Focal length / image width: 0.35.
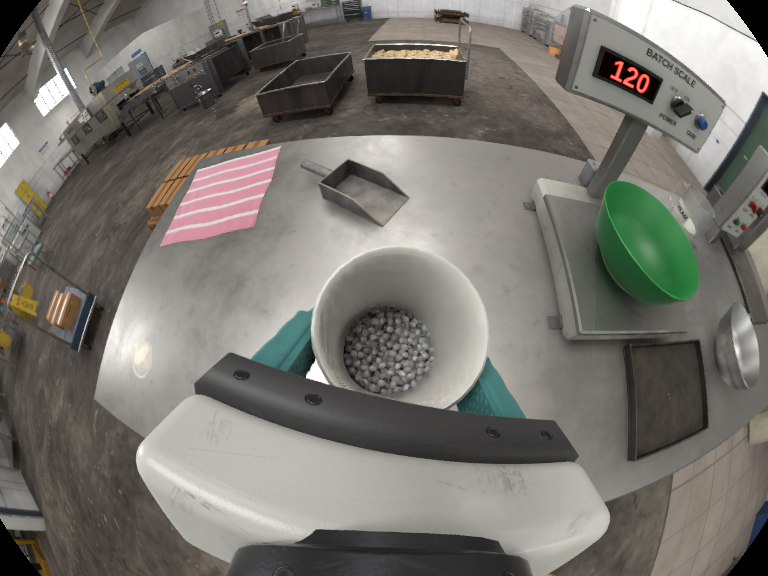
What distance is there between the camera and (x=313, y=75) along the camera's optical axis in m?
2.731

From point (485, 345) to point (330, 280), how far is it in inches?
3.11

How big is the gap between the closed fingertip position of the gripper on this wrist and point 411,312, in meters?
0.021

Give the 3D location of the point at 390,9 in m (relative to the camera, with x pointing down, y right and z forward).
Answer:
(-10.900, 0.254, 6.521)

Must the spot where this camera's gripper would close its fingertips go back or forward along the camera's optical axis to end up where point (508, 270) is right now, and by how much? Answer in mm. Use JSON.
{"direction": "forward", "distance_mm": 234}

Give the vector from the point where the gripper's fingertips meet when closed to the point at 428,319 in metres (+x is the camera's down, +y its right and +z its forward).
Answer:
(-0.006, 0.025, 0.000)

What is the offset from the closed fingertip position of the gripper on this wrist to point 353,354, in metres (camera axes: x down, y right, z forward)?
(0.017, -0.026, -0.004)

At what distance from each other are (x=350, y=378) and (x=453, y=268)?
0.363 ft

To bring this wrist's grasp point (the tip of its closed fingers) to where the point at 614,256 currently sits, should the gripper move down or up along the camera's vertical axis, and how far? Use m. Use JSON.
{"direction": "up", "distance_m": 0.071}

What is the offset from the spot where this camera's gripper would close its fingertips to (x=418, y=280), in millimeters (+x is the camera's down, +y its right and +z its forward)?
(-32, 15, -27)

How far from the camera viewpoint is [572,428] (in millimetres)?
291

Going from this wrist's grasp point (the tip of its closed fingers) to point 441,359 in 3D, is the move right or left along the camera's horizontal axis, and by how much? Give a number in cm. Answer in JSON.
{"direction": "right", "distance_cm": 3.2}

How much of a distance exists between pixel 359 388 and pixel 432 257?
101 mm

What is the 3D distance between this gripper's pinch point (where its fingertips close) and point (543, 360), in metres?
0.294

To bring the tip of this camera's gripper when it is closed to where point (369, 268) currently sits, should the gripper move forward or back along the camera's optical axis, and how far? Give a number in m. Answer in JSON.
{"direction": "back", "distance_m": 0.041}

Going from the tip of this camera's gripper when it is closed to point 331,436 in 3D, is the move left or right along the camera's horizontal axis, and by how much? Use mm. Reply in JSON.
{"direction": "left", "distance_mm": 17}

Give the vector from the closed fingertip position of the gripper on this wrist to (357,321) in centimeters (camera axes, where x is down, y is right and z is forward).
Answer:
(-0.4, -2.4, 0.6)

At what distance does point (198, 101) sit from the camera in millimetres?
3026

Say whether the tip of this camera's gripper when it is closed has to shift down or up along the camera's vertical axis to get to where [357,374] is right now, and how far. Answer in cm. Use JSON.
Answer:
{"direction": "down", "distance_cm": 3.1}

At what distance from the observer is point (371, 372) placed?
19.0 centimetres
